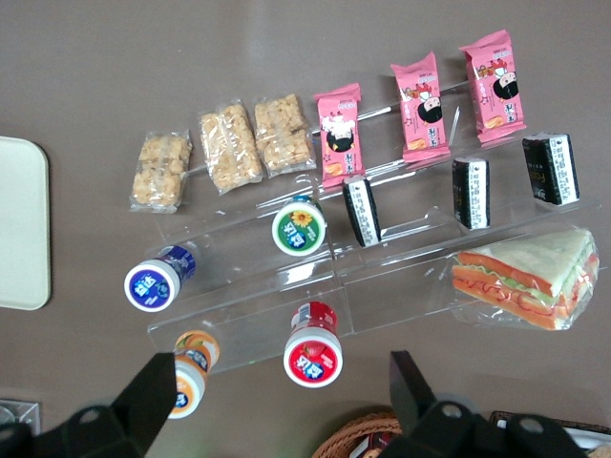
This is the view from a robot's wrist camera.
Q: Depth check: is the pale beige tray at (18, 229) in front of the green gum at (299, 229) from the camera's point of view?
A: no
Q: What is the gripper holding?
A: Nothing
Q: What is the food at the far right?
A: A wrapped sandwich
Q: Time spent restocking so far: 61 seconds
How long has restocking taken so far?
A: 61 seconds
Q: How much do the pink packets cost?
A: The photo can't show their price.
